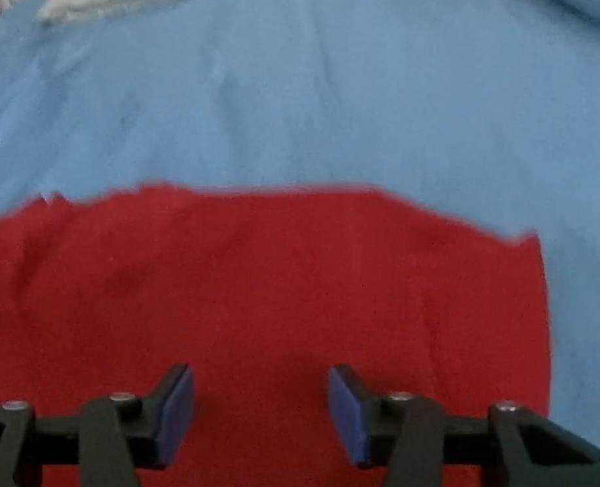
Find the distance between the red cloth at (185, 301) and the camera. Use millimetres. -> 199 mm
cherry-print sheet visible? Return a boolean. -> false
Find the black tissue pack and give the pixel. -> I can't spot any black tissue pack.
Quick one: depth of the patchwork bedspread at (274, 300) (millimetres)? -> I don't see any patchwork bedspread in this image.
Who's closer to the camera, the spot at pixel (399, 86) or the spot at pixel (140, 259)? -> the spot at pixel (140, 259)
